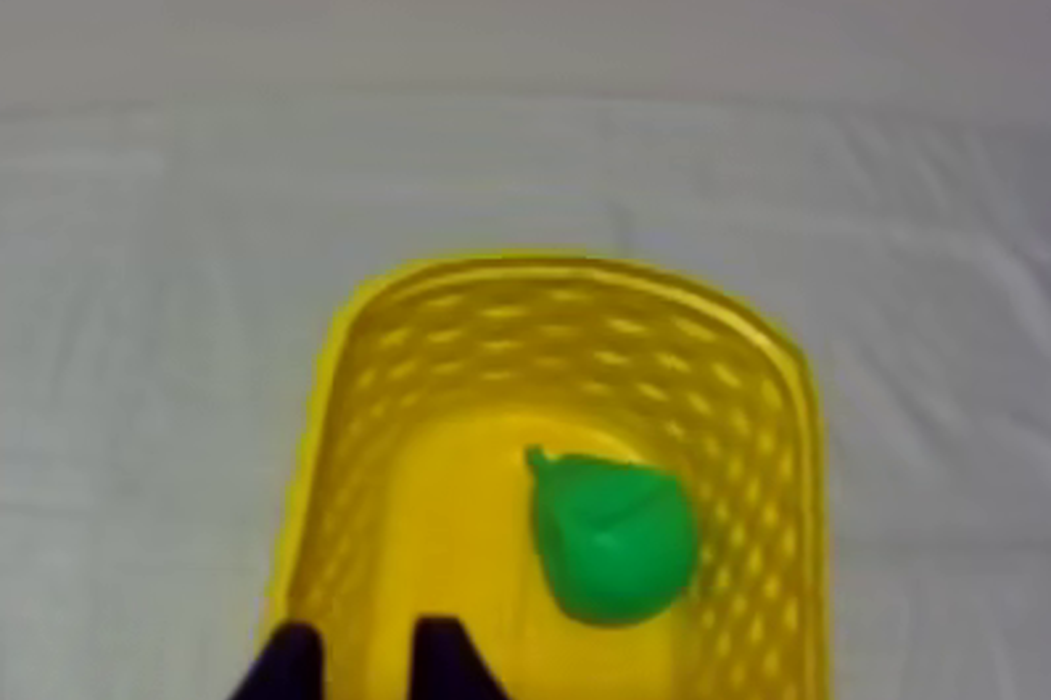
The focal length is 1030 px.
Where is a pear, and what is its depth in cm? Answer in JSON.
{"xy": [611, 532], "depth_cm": 37.3}
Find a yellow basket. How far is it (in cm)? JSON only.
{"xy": [545, 278], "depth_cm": 37.1}
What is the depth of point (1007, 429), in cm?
44.7
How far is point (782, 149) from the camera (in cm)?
52.4
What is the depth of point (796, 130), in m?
0.530
